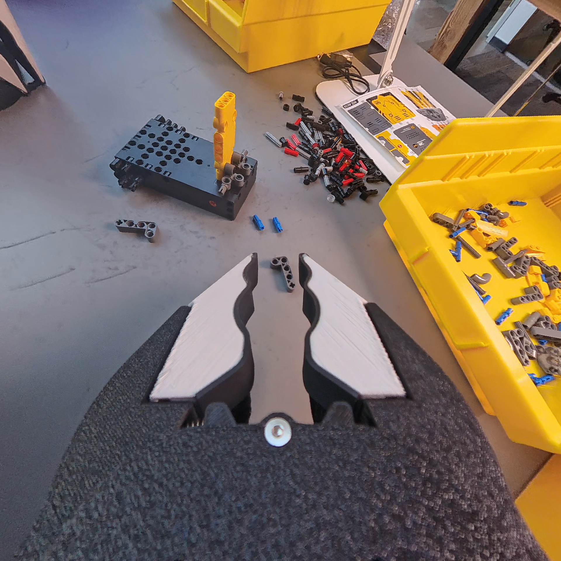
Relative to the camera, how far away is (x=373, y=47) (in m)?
0.414

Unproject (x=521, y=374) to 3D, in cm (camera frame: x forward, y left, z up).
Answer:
(15.1, -15.5, -6.0)

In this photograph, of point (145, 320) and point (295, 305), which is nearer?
point (145, 320)

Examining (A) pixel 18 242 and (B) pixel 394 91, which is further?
(B) pixel 394 91

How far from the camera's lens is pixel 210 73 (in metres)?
0.297

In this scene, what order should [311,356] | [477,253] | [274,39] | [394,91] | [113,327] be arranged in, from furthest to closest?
[394,91]
[274,39]
[477,253]
[113,327]
[311,356]

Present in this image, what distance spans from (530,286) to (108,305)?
1.280ft

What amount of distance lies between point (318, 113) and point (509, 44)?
3866 millimetres

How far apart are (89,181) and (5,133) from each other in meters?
0.088

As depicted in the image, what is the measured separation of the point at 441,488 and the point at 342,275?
0.181m

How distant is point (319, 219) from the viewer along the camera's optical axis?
0.238m

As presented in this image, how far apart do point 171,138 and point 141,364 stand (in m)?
0.214

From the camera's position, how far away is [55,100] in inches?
9.19

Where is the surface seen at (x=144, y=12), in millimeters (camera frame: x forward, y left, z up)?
(323, 186, 369)

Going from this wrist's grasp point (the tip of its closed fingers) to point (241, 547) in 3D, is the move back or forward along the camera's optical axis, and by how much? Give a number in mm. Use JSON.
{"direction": "back", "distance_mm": 115}

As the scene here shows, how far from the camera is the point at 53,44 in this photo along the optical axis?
26.4 cm

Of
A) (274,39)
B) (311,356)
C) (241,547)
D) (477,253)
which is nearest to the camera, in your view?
(241,547)

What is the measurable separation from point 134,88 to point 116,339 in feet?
0.912

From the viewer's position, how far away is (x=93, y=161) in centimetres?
21.4

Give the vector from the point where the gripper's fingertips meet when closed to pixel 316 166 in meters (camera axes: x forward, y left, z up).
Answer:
(0.108, -0.040, 0.111)

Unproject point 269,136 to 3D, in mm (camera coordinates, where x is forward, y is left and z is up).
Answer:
(268, 13, 164)

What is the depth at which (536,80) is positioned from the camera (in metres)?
2.243

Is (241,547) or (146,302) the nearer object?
(241,547)

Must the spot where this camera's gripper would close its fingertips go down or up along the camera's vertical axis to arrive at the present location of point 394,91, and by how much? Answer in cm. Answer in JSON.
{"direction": "up", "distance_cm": 25.7}

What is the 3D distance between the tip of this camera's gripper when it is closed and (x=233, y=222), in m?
0.087

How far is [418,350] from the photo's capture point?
7.5cm

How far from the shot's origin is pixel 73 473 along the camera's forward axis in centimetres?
4.8
